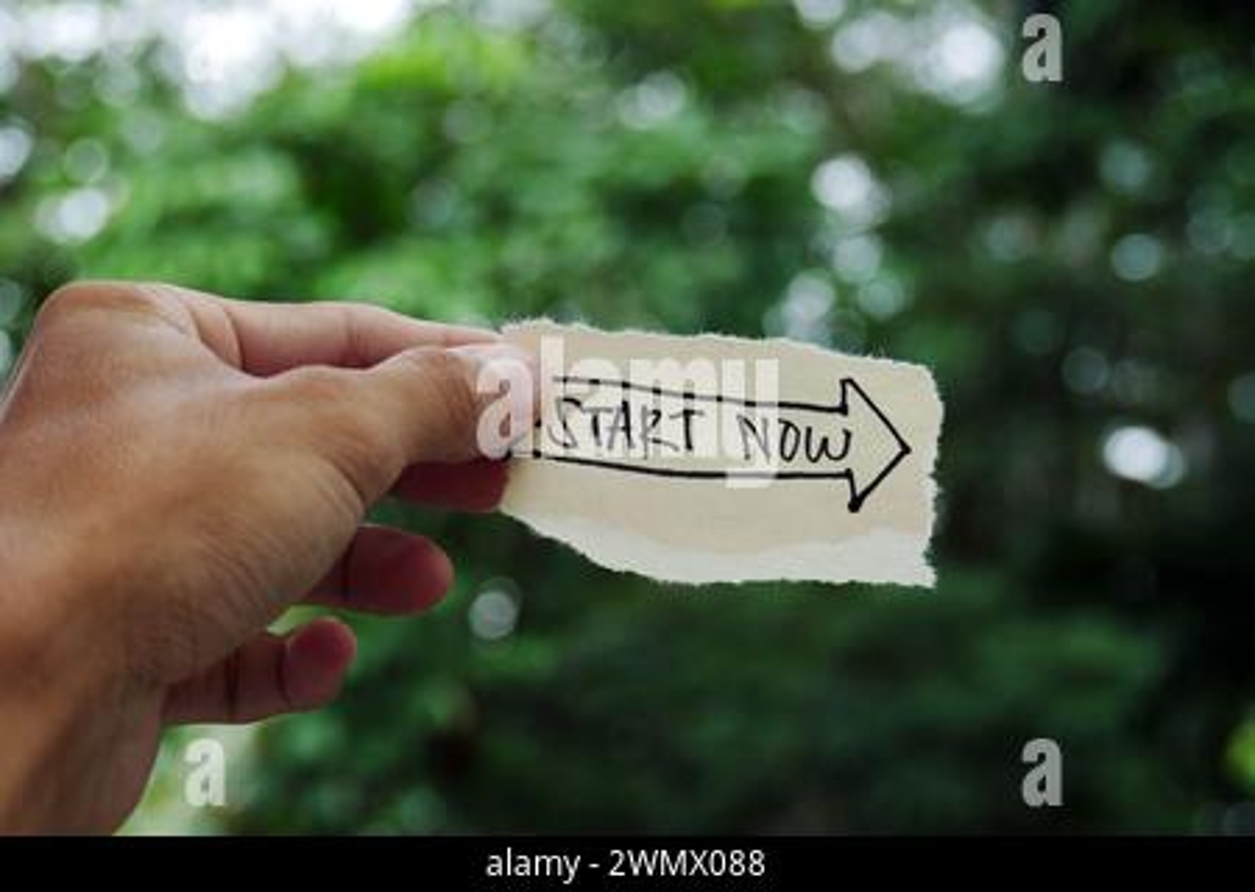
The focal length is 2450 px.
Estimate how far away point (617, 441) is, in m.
0.51
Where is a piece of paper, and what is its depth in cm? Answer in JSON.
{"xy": [726, 455], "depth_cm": 51.2}
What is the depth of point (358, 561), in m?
0.55
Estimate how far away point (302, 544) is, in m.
0.46
